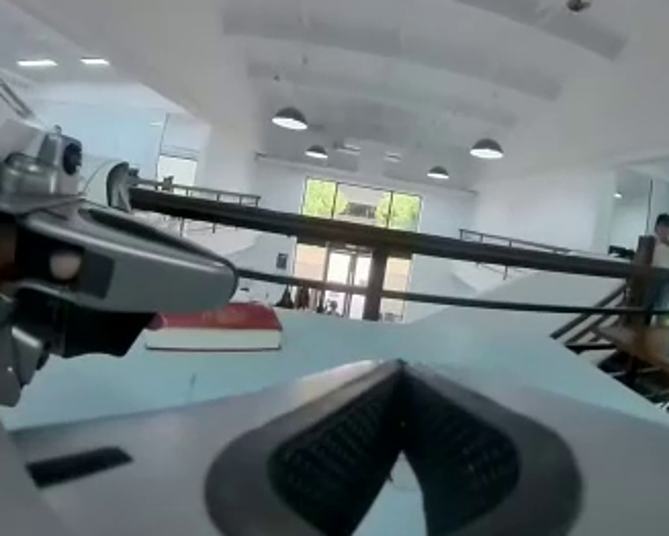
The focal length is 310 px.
> Give an estimate of the distance between the surface at (571, 107) and the surface at (614, 397).
533 cm
> I want to know how far the surface at (551, 43) is from the camera.
280 cm
> Which is the far one, the surface at (526, 179) or the surface at (399, 50)?
the surface at (526, 179)
> What distance separates the surface at (551, 43) from the surface at (573, 82)?
117 cm
